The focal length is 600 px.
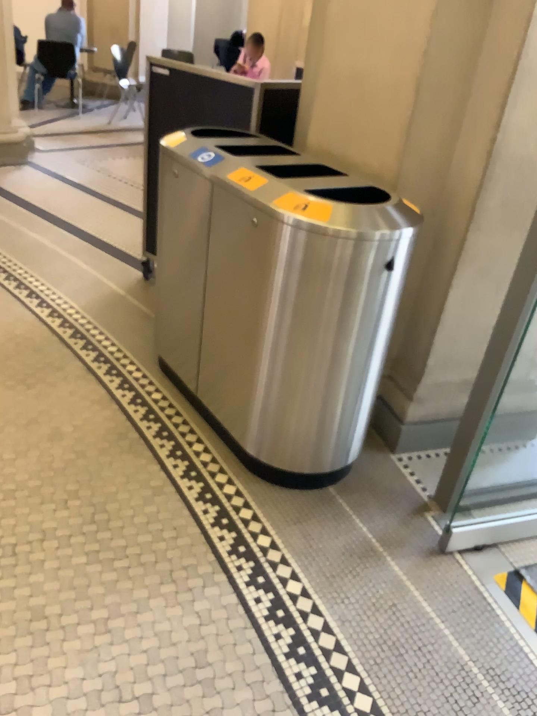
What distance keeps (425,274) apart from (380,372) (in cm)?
47

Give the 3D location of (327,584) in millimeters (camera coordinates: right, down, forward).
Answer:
(175, 694, 1831)

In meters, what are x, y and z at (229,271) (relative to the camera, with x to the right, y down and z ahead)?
(-0.14, -0.28, 2.03)

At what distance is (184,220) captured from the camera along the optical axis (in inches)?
86.7

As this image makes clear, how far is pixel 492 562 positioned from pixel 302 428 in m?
0.77

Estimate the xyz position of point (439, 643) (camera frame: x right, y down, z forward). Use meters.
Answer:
(0.48, 0.81, 1.71)

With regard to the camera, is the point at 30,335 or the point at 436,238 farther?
the point at 30,335

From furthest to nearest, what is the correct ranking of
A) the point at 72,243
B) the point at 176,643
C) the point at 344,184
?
the point at 72,243 > the point at 344,184 > the point at 176,643

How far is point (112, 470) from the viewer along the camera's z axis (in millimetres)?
2152

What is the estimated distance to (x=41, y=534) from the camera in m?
1.87

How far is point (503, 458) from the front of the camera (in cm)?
247

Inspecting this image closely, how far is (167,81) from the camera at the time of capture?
2871 mm

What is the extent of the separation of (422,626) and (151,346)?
174cm

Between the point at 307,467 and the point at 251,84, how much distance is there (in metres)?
1.68

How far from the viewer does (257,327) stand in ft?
6.31

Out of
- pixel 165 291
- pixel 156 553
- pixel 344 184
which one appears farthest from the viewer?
pixel 165 291

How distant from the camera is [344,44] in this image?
7.24 ft

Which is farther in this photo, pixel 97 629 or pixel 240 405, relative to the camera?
pixel 240 405

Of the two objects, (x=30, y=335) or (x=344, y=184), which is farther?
(x=30, y=335)

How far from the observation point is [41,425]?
231cm

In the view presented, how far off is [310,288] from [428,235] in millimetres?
703

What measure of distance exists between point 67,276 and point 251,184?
74.9 inches

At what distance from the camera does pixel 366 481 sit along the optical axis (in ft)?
7.50
